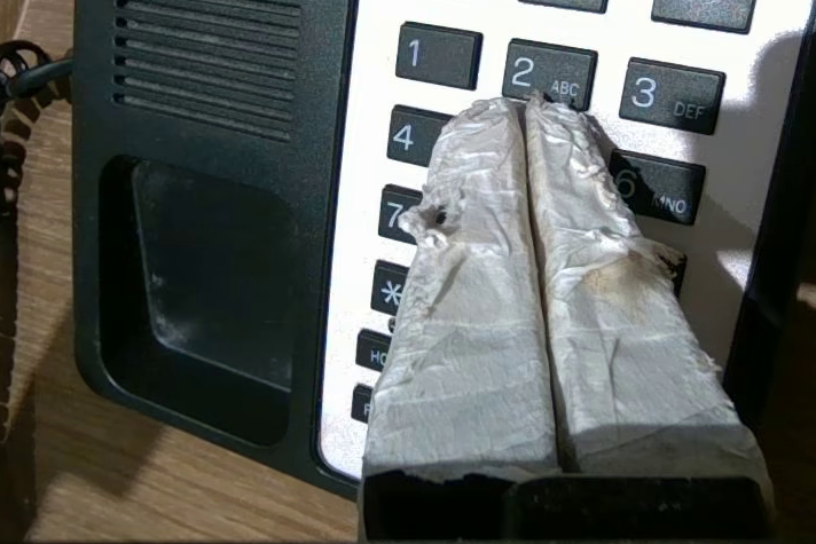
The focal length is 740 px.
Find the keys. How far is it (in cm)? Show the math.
Position in the image: (556, 80)
Opposite edges: (505, 65), (592, 81)
Span in the image = sqrt((592 - 505)**2 + (81 - 65)**2) = 88 px
Actual span ~ 1.5 cm
Depth = focal length * actual span / span in the image = 740 * 1.5 / 88 = 12.6 cm
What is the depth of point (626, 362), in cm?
7.4
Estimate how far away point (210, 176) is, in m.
0.159
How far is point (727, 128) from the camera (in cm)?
11.2
